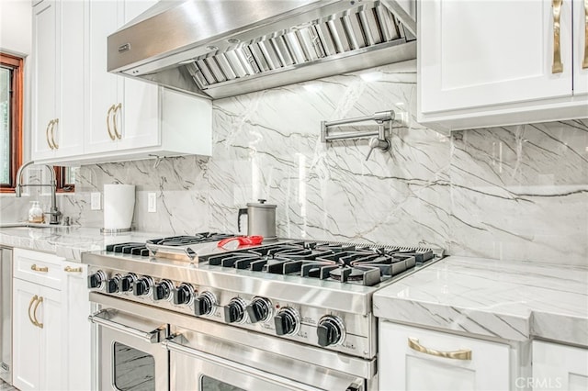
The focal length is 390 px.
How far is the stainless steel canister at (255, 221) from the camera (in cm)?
181.4
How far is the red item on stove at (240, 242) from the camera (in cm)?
161.2
